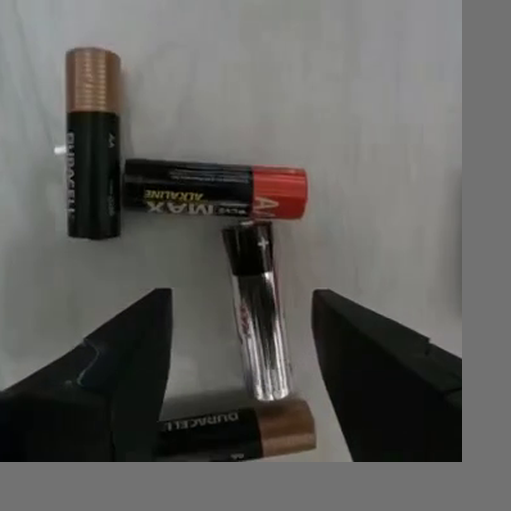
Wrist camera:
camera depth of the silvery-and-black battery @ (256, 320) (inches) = 4.5
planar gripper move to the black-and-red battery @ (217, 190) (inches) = 0.3 left and 1.2 up
